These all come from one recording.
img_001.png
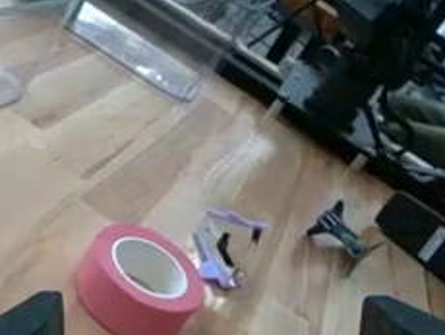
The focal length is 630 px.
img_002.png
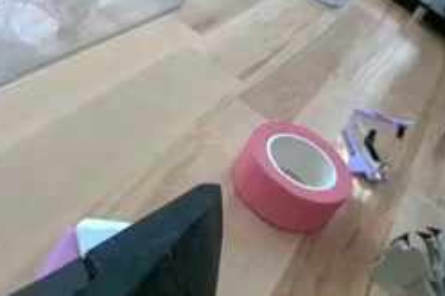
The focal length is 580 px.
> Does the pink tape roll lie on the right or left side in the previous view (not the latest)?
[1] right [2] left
2
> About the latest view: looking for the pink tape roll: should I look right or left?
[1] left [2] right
2
